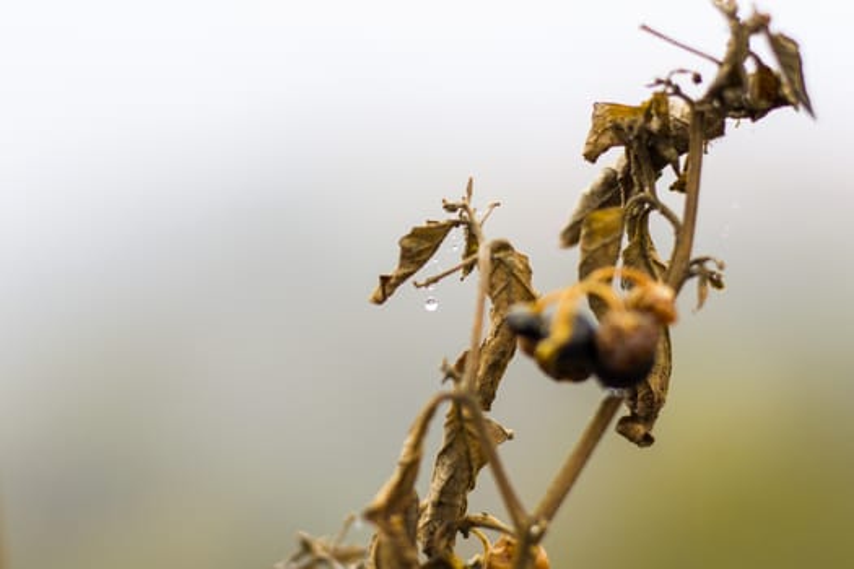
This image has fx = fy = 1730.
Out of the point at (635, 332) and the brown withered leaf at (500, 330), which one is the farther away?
brown withered leaf at (500, 330)

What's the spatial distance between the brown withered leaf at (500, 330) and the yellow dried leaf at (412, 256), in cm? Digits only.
1.4

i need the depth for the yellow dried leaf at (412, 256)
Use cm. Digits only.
21.4

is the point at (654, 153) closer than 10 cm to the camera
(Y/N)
N

